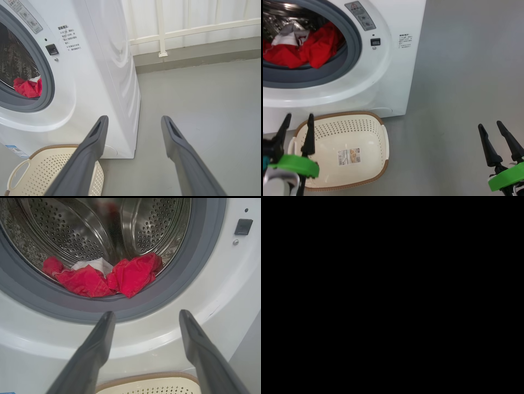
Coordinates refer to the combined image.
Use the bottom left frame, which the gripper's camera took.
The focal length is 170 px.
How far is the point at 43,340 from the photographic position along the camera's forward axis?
0.309m

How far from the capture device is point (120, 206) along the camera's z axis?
0.503 metres

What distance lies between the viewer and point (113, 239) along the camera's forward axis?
0.554 m

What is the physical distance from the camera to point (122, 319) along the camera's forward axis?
305 mm

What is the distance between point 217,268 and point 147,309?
0.136 metres

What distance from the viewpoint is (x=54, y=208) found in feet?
1.694

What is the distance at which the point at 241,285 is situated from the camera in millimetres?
264

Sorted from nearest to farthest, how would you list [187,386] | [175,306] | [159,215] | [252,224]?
[252,224] → [175,306] → [187,386] → [159,215]

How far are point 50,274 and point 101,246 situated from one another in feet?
0.879

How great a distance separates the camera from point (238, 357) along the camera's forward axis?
564mm

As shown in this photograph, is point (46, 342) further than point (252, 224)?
Yes

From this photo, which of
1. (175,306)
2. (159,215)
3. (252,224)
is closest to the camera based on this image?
(252,224)

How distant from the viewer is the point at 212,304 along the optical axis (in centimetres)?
29.2

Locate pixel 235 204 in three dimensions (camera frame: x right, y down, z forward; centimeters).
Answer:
(14.0, -12.2, 20.8)

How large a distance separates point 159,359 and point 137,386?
0.312 feet

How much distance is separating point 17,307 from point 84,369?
25.1cm

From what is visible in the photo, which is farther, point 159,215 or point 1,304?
point 159,215

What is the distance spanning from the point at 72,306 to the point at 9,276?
96 millimetres

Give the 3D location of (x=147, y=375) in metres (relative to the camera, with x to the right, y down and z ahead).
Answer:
(0.041, 0.191, 0.387)

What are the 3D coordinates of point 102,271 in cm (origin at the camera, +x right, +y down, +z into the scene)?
(-5.8, -5.2, 36.1)

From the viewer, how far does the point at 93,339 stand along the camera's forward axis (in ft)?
0.277

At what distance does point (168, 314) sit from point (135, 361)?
0.132 m

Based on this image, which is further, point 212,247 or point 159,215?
point 159,215
